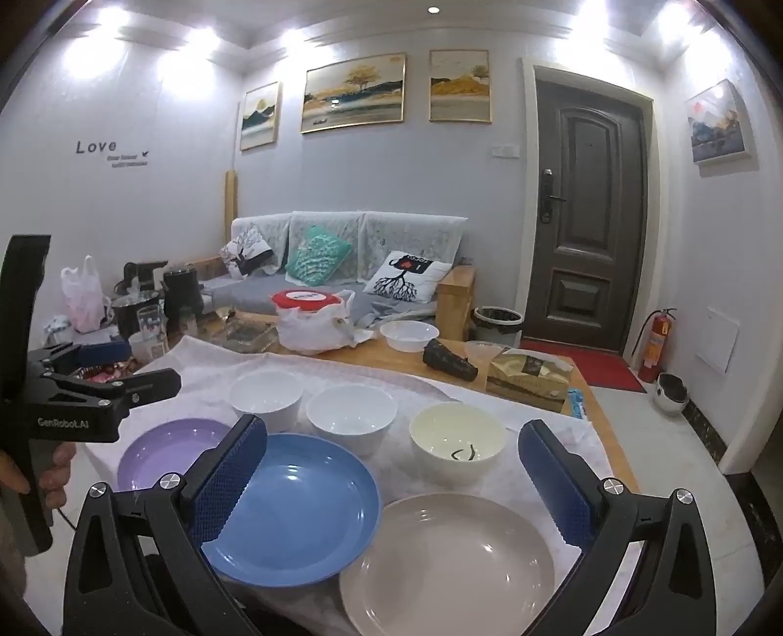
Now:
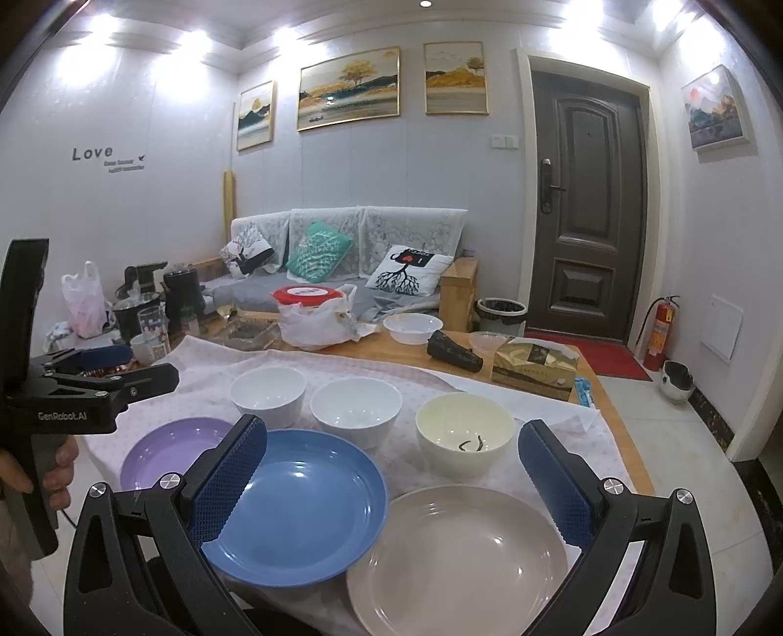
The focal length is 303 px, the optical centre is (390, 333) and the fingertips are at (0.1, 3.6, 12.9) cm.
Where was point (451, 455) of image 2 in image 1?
[444, 464]
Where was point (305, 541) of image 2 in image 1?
[299, 544]
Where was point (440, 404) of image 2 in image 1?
[434, 413]
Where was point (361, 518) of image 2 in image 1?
[354, 523]
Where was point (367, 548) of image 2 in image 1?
[359, 553]
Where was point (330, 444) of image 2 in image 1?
[324, 450]
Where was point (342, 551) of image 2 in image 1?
[335, 554]
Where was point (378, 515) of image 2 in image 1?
[370, 521]
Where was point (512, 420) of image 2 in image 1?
[504, 430]
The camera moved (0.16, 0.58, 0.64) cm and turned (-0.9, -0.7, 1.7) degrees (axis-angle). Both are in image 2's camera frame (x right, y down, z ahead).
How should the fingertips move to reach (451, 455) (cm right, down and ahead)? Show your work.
Match in image 1: (444, 464)
Lens distortion: small
With the camera's turn undone = (444, 464) rotated by (0.9, 0.7, -1.7) degrees = (451, 457)
Shift in y = 457 − 455 = 2 px, too small to triangulate
Estimated depth ≈ 29.4 cm
Right of the camera ≈ 6.4 cm
Down from the camera ≈ 12.8 cm
Offset = (right, down, depth) − fingertips = (6.4, 12.8, 29.4) − (0.1, 3.6, 12.9) = (6.3, 9.2, 16.5) cm
Between the fingers? no
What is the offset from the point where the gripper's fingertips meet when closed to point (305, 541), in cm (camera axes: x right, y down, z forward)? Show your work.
Match in image 1: (299, 544)
Lens distortion: too large to triangulate
Estimated depth ≈ 22.2 cm
Right of the camera ≈ -7.8 cm
Down from the camera ≈ 19.2 cm
Offset = (right, down, depth) − fingertips = (-7.8, 19.2, 22.2) − (0.1, 3.6, 12.9) = (-7.9, 15.6, 9.3) cm
Between the fingers? no
